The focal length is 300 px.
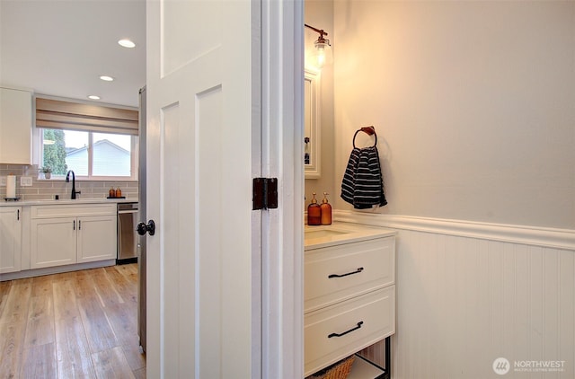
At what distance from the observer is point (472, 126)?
137 cm

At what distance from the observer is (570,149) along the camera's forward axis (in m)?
1.11

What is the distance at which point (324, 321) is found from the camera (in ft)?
4.08

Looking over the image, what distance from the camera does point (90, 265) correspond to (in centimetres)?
389

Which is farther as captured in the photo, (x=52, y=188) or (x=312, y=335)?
(x=52, y=188)

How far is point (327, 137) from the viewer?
1.96 metres

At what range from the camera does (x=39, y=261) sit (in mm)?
3498

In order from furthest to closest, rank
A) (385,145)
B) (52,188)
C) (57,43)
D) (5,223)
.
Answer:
(52,188) → (5,223) → (57,43) → (385,145)

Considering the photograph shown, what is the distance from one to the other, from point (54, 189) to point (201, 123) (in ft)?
13.7

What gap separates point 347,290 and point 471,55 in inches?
47.7

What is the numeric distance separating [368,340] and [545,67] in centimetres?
138

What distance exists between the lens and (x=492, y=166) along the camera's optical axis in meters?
1.31

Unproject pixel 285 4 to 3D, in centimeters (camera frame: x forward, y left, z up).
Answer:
(80, 1, 49)

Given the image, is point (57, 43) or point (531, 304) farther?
point (57, 43)

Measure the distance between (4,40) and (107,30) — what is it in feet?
3.02

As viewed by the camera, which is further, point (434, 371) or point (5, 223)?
point (5, 223)

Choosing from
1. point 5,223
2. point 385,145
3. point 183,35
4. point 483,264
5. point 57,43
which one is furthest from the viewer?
point 5,223

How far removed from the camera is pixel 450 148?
4.75ft

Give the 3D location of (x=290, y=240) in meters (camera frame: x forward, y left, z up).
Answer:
(0.82, -0.01, -0.14)

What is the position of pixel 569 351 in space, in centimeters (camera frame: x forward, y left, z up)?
(113, -106, -61)

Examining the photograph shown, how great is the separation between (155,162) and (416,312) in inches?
57.8

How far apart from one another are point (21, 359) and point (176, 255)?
1.69 metres

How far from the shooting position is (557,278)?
115 centimetres
